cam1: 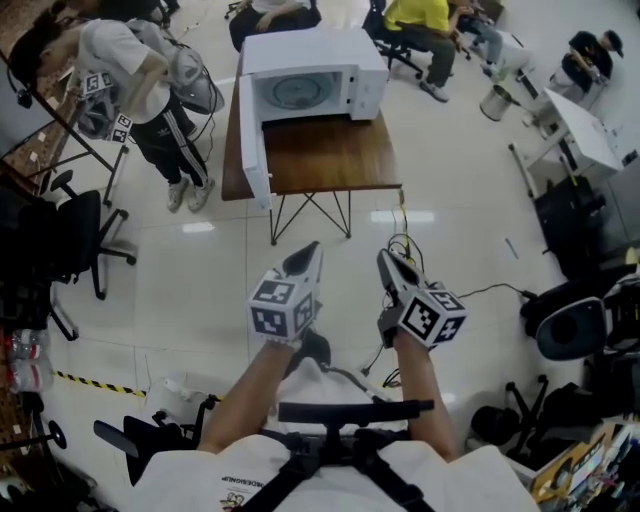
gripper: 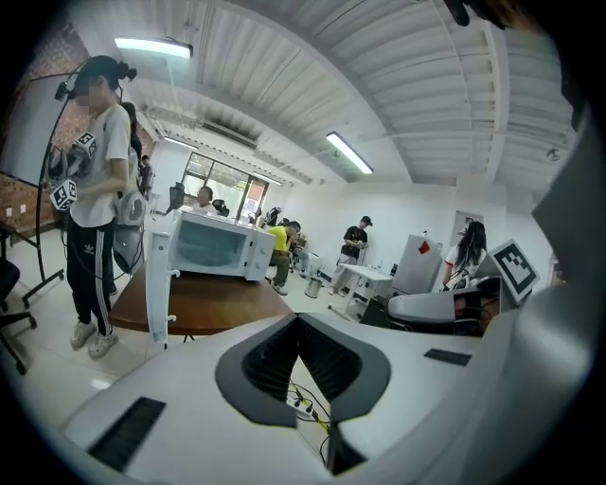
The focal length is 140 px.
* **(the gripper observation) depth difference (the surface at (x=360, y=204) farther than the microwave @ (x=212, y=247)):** 2.94 m
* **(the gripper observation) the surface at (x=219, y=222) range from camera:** 0.55 m
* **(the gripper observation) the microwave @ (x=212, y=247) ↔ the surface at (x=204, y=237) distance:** 0.06 m
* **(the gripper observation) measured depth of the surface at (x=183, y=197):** 2.77 m
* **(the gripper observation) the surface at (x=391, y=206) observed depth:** 2.90 m
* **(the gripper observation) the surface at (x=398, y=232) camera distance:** 2.69 m
